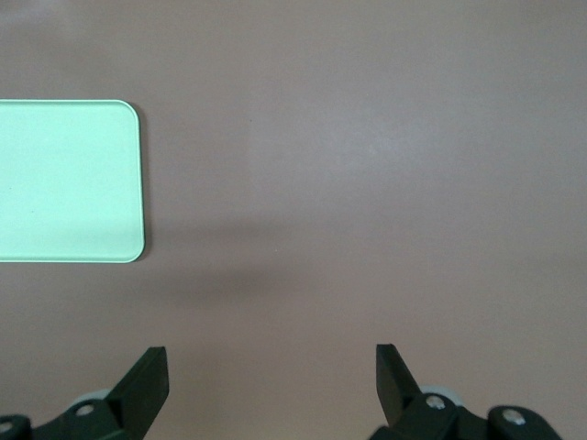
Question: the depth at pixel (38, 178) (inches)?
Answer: It's 23.0 in away.

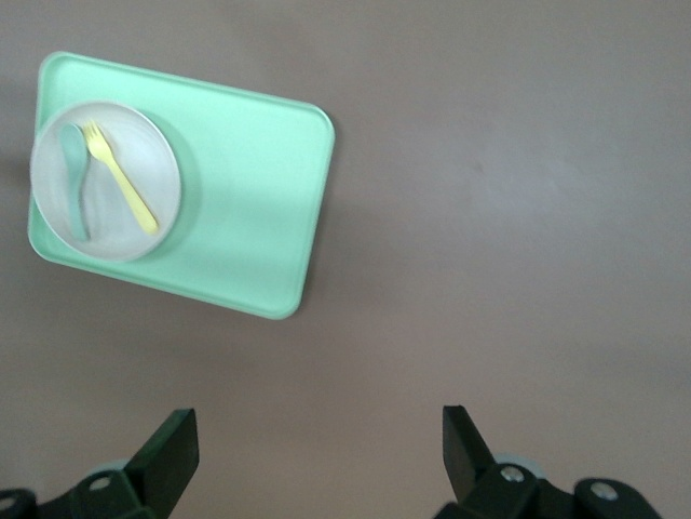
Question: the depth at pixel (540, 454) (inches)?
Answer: It's 21.1 in away.

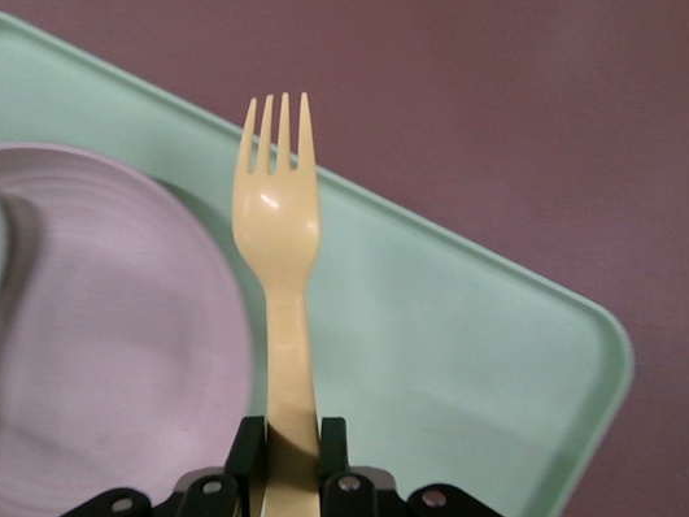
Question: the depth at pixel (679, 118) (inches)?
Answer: It's 10.0 in away.

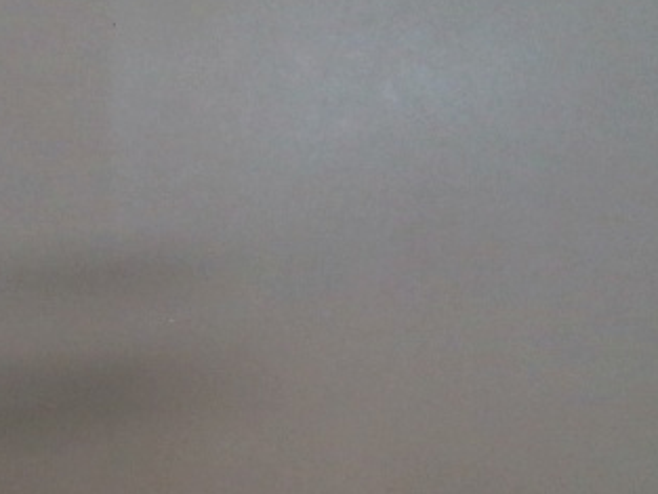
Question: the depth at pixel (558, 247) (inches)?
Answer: It's 24.2 in away.

